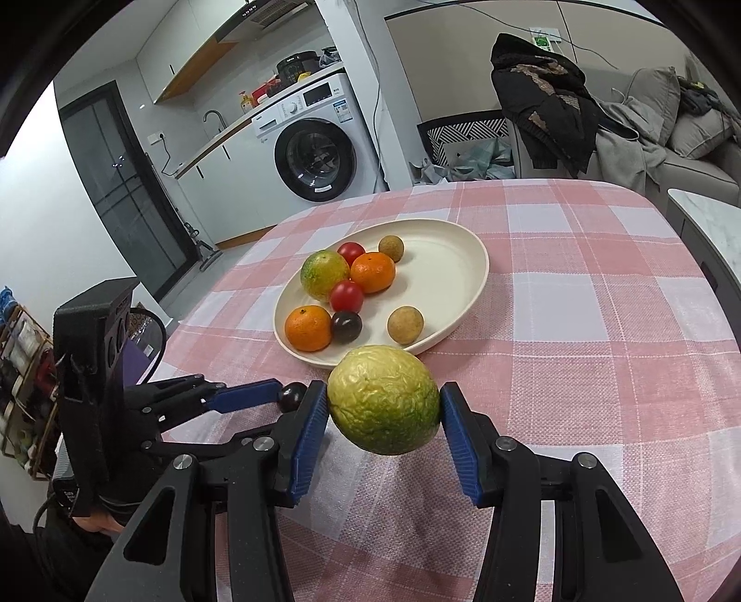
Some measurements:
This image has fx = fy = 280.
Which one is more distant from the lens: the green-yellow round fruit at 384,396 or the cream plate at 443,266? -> The cream plate
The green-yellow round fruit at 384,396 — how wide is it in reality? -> 0.045 m
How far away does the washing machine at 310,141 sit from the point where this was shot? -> 1.320 m
